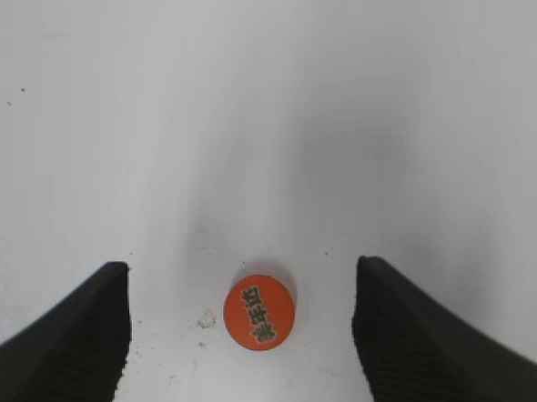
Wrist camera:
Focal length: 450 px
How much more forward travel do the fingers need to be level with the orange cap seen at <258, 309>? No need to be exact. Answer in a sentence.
Moving straight along its axis, the tool tip reaches the level of the orange cap seen at <258, 309> after 0.04 m.

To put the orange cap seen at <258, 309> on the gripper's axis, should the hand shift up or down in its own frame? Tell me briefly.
You'd move down.

